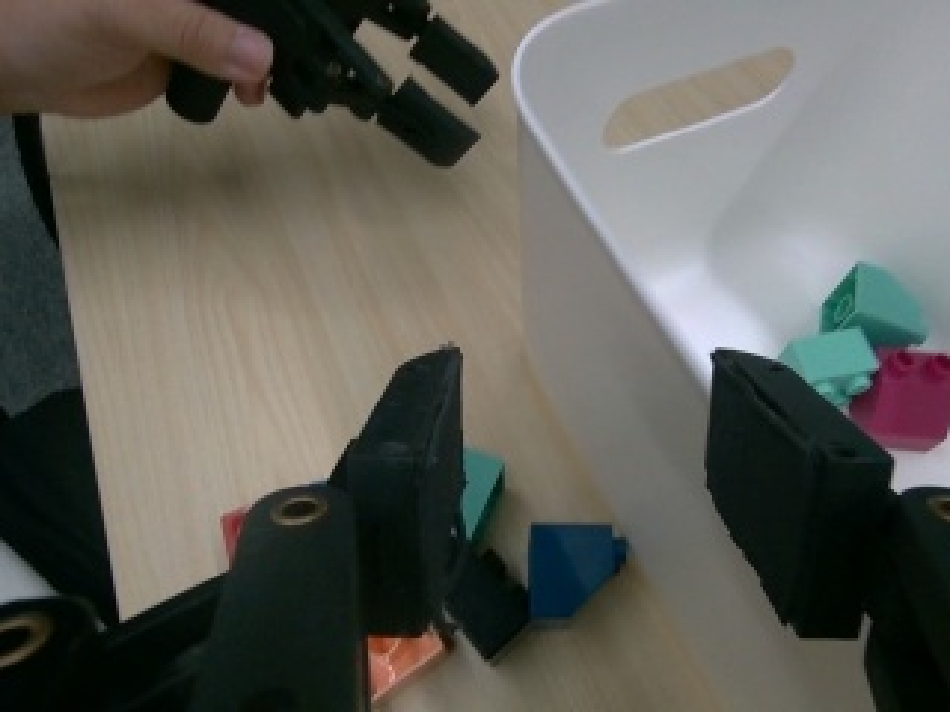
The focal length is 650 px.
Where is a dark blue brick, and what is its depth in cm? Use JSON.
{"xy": [571, 565], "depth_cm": 22.0}
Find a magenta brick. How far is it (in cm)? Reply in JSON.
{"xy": [909, 399], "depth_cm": 25.2}
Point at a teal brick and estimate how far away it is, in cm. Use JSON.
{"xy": [485, 488], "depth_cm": 23.3}
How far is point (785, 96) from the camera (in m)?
0.258
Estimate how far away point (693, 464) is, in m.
0.139
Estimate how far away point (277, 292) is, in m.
0.311
